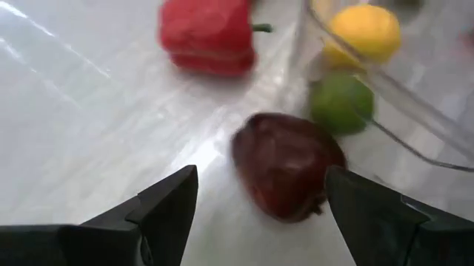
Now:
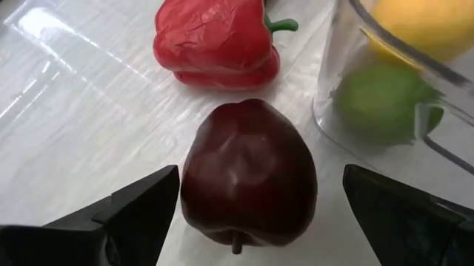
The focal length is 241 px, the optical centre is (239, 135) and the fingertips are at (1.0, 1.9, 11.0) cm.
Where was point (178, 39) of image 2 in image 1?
[182, 28]
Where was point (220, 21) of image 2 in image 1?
[218, 18]
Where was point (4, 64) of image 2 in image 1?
out of view
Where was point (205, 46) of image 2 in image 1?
[205, 36]
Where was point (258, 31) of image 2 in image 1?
[245, 29]
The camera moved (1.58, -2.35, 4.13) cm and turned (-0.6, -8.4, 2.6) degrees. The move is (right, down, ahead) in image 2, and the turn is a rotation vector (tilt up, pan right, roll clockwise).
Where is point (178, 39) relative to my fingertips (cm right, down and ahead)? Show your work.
Match in image 1: (182, 28)
Lens distortion: small
Corrected for the turn = (182, 28) rotated by (0.6, 8.4, -2.6) degrees = (213, 30)
Parallax in x = 213 − 178 = 35 px
Pixels from centre = 213 − 239 = -26 px
Depth = (focal length × move right − pixels from centre × move ahead) / parallax = (241 × 1.58 − (-26) × 4.13) / 35 = (380.78 − (-107.38)) / 35 = 488.16 / 35 = 13.9 cm
Right of the camera = (x − centre x) × depth / focal length = (178 − 239) × 13.9 / 241 = -3.5 cm
Down from the camera = (y − centre y) × depth / focal length = (39 − 135) × 13.9 / 241 = -5.5 cm
Offset = (right, down, depth) − fingertips = (-3.5, -5.5, 13.9) − (1.0, 1.9, 11.0) = (-4.5, -7.4, 2.9) cm
Between the fingers? no
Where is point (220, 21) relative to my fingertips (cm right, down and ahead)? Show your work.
Match in image 1: (218, 18)
Lens distortion: small
Corrected for the turn = (218, 18) rotated by (0.6, 8.4, -2.6) degrees = (248, 16)
Parallax in x = 248 − 220 = 28 px
Pixels from centre = 248 − 239 = 9 px
Depth = (focal length × move right − pixels from centre × move ahead) / parallax = (241 × 1.58 − 9 × 4.13) / 28 = (380.78 − 37.17) / 28 = 343.61 / 28 = 12.3 cm
Right of the camera = (x − centre x) × depth / focal length = (220 − 239) × 12.3 / 241 = -1.0 cm
Down from the camera = (y − centre y) × depth / focal length = (21 − 135) × 12.3 / 241 = -5.8 cm
Offset = (right, down, depth) − fingertips = (-1.0, -5.8, 12.3) − (1.0, 1.9, 11.0) = (-2.0, -7.7, 1.3) cm
Between the fingers? no
